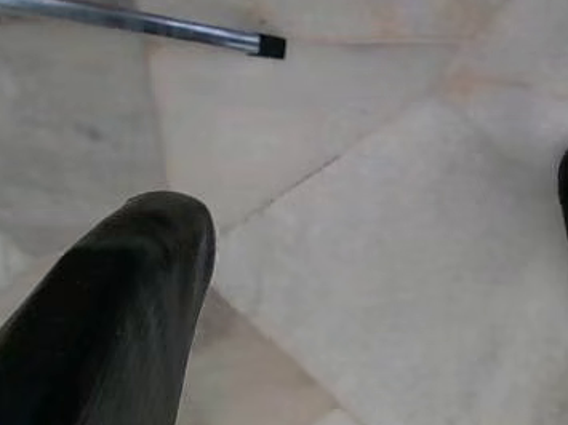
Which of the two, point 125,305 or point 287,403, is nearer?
point 125,305

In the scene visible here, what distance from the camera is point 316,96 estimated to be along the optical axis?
65.5cm

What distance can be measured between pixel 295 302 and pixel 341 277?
58mm

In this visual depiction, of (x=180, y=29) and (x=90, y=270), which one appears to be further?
(x=180, y=29)

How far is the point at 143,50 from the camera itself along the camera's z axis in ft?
2.332

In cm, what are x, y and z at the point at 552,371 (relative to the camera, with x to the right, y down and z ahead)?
(26.1, 15.5, 61.4)

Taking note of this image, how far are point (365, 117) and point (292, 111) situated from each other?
77 mm

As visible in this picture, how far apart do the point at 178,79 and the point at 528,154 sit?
0.368 metres

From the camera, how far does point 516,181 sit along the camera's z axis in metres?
0.603

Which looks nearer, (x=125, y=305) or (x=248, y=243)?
(x=125, y=305)

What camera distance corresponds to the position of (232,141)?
2.270 feet

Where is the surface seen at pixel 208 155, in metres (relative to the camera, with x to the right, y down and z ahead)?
(-0.076, -0.061, 0.703)

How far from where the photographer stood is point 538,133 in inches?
23.27

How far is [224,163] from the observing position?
69.8 cm

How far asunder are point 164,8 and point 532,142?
0.401 meters

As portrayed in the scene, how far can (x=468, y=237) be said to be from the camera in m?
0.625

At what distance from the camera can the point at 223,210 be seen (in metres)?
0.708
